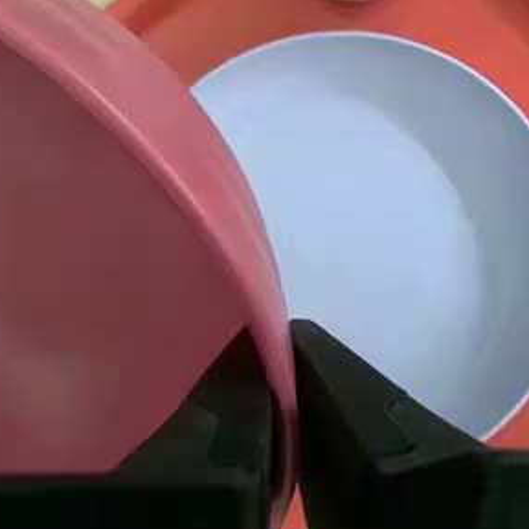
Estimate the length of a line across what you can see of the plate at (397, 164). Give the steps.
Physical size ≈ 23.3 cm
Edges: (332, 33), (503, 423)
Size in the image = √((503 − 332)² + (423 − 33)²) = 426 px
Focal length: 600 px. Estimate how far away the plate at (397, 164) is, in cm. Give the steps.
Distance = focal length × physical size / size in the image = 600 × 23.3 / 426 = 32.8 cm
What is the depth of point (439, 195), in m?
0.349
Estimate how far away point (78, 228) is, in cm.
13.3
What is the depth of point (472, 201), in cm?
34.0
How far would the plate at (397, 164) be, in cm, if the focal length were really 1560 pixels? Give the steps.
Distance = focal length × physical size / size in the image = 1560 × 23.3 / 426 = 85.3 cm
